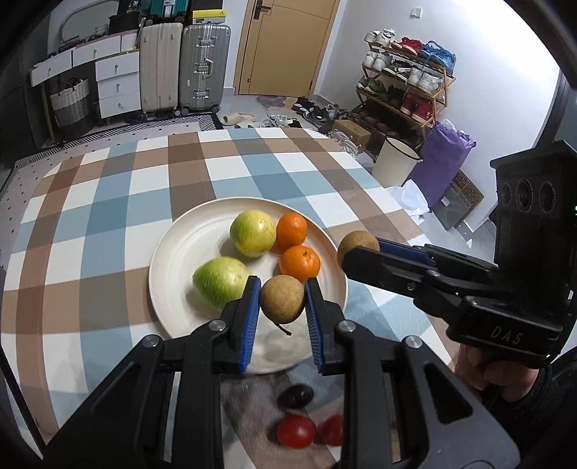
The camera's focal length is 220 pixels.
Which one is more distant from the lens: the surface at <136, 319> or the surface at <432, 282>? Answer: surface at <136, 319>
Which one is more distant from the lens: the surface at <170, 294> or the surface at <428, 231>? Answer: surface at <428, 231>
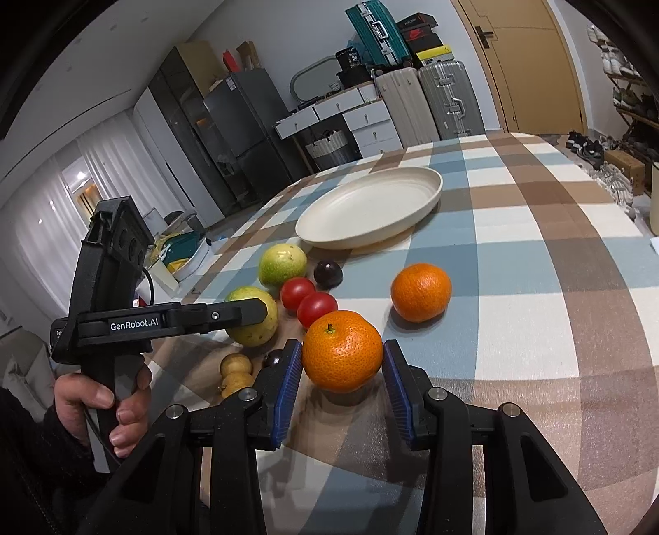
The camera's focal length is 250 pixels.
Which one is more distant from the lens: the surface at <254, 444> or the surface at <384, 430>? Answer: surface at <384, 430>
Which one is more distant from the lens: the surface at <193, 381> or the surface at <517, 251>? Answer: surface at <193, 381>
